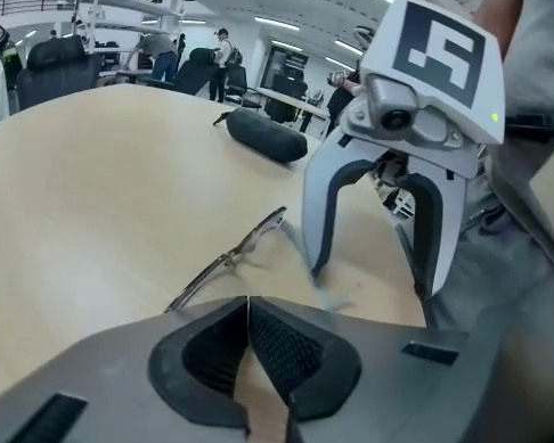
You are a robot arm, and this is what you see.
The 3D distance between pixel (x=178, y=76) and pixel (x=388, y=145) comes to 170.4 cm.
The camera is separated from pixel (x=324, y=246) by 12.6 cm.
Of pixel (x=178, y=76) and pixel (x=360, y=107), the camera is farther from pixel (x=178, y=76).
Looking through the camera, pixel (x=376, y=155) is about 10.2 cm away.
